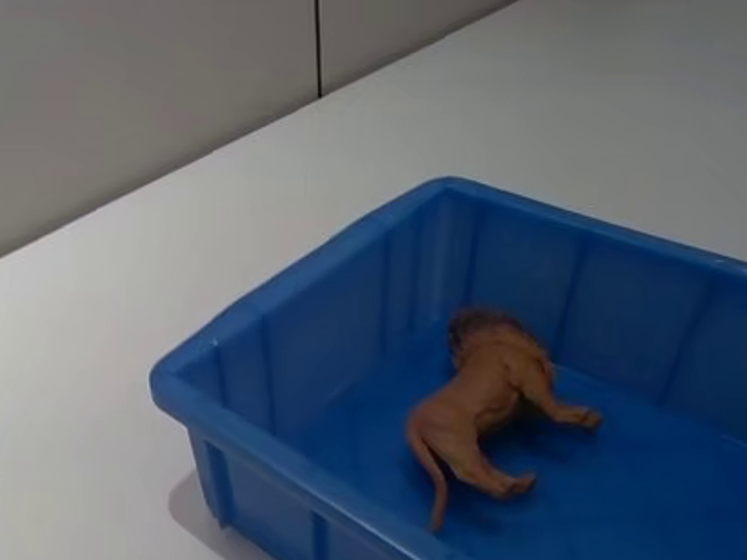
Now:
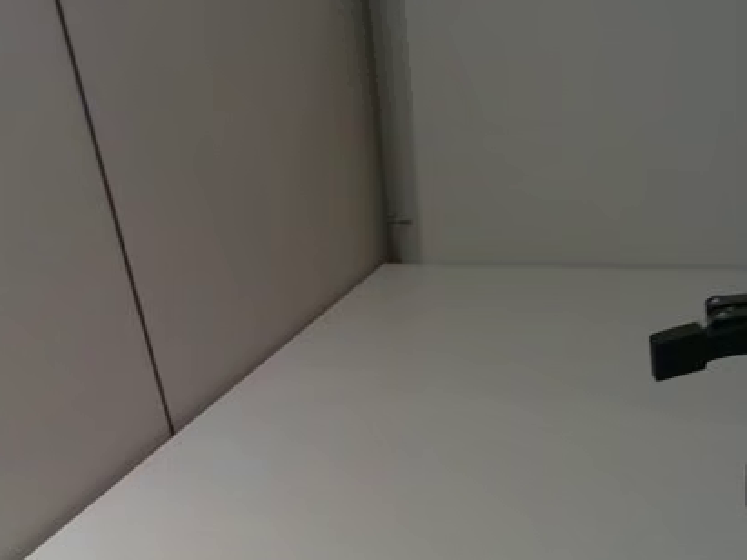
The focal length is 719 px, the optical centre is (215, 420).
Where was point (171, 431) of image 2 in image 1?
[319, 93]
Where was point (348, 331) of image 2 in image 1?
[536, 22]
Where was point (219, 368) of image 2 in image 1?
[383, 36]
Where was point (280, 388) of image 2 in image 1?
[445, 68]
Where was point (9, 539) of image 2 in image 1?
[147, 157]
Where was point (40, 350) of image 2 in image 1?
out of view
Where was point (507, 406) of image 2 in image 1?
[702, 106]
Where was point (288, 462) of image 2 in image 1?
[437, 131]
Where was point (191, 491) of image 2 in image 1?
[331, 145]
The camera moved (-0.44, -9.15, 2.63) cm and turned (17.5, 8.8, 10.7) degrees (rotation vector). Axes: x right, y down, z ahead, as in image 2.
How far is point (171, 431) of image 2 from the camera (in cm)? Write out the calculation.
Same point in image 1: (319, 93)
Lens distortion: small
Corrected for the turn = (319, 93) rotated by (-17.5, -8.8, -10.7) degrees = (166, 330)
Disparity in y = 330 − 431 = -101 px
Pixels from centre = 330 − 420 = -90 px
Depth = (focal length × move down − pixels from centre × move ahead) / disparity = (719 × (-9.15) − (-90) × 2.63) / (-101) = (-6578.85 − (-236.7)) / (-101) = -6342.15 / (-101) = 62.8 cm
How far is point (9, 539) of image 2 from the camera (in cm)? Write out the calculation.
Same point in image 1: (147, 157)
Lens distortion: small
Corrected for the turn = (147, 157) rotated by (-17.5, -8.8, -10.7) degrees = (13, 409)
Disparity in y = 409 − 539 = -130 px
Pixels from centre = 409 − 420 = -11 px
Depth = (focal length × move down − pixels from centre × move ahead) / disparity = (719 × (-9.15) − (-11) × 2.63) / (-130) = (-6578.85 − (-28.93)) / (-130) = -6549.92 / (-130) = 50.4 cm
